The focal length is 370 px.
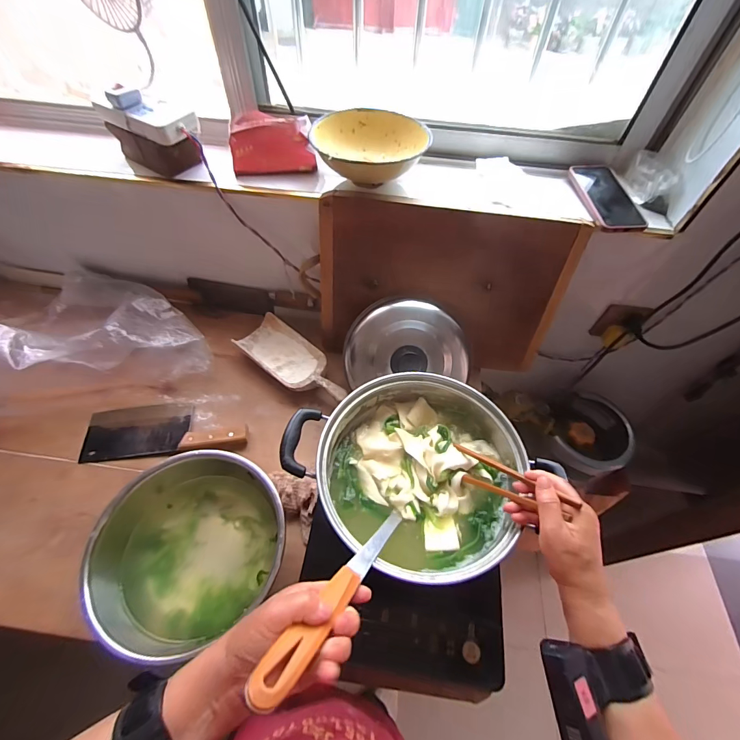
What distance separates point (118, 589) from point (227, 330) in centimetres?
50.7

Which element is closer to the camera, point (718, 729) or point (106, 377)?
point (106, 377)

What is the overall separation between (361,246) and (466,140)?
30.8 centimetres

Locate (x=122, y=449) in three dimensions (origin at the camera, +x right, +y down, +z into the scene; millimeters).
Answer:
(-446, 142, 672)

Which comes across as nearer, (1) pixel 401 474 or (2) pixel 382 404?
(1) pixel 401 474

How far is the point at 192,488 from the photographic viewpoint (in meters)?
0.61

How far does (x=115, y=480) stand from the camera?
0.65 m

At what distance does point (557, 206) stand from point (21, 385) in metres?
1.04

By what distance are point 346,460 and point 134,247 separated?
754 millimetres

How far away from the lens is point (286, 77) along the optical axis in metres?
0.75

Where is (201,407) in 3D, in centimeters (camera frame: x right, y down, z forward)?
(-32.5, 7.2, 72.1)

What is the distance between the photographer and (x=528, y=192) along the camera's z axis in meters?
0.64

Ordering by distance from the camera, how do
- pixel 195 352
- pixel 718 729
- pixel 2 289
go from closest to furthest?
pixel 195 352, pixel 2 289, pixel 718 729

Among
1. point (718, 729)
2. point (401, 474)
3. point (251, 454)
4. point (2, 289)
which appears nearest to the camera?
point (401, 474)

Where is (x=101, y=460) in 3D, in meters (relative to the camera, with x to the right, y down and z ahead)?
(-0.476, 0.160, 0.662)

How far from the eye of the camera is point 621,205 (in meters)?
0.62

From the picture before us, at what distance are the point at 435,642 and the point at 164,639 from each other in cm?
35.6

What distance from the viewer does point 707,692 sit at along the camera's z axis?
1.17 metres

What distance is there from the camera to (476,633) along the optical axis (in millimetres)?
493

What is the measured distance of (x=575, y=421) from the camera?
0.85m

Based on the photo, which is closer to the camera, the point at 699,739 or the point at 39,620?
the point at 39,620

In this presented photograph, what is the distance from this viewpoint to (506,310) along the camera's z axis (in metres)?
0.68

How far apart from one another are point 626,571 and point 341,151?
179.2cm
